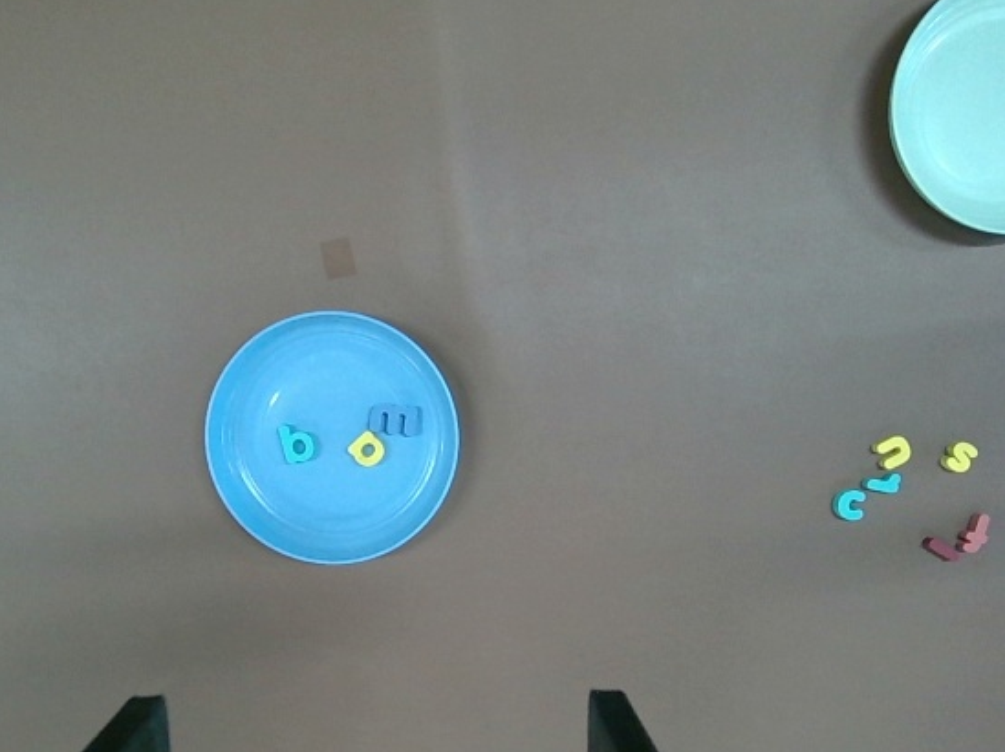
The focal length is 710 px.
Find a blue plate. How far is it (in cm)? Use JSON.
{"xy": [330, 513], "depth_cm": 57.6}
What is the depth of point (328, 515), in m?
0.576
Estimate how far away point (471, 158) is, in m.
0.555
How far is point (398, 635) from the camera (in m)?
0.591
